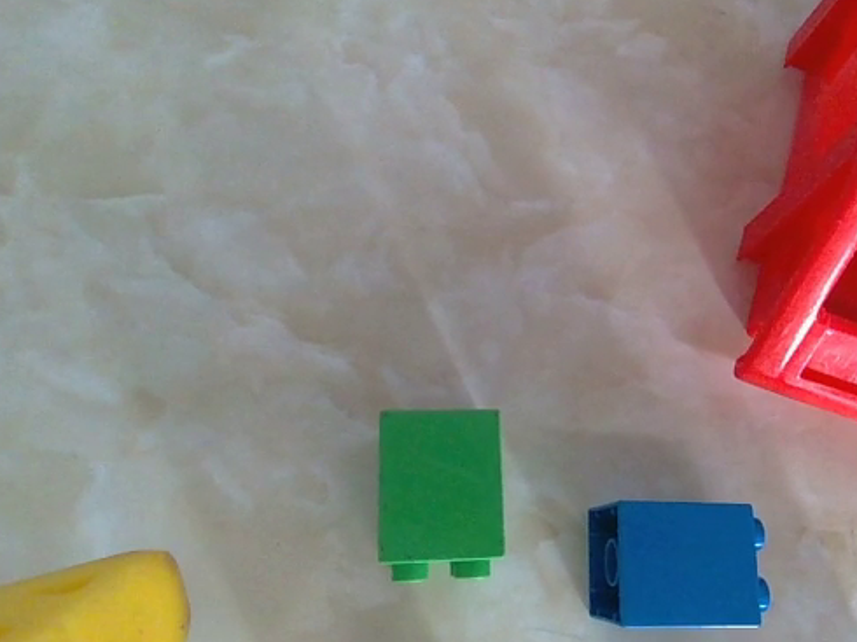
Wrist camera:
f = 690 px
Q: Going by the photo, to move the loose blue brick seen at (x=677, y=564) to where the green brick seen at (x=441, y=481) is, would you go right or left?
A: Left
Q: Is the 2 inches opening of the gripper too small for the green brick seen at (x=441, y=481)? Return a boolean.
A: False
